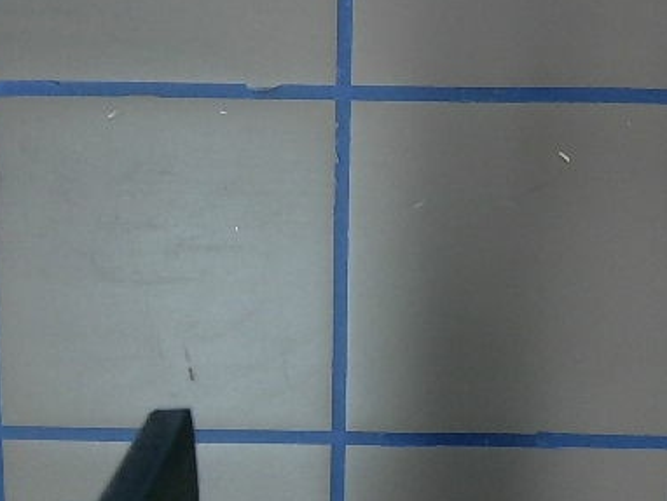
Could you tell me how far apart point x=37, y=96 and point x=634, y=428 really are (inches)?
roughly 18.0 inches
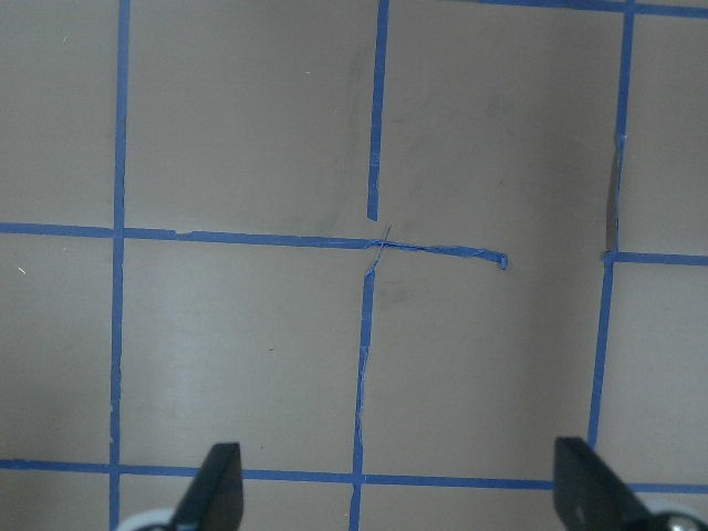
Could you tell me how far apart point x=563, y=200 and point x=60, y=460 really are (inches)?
roughly 22.0 inches
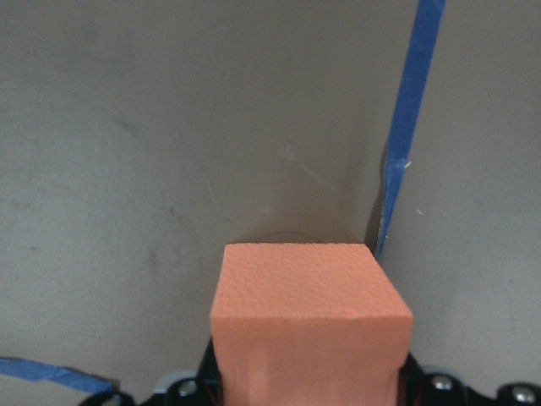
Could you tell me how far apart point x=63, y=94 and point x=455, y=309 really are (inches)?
roughly 7.4 inches
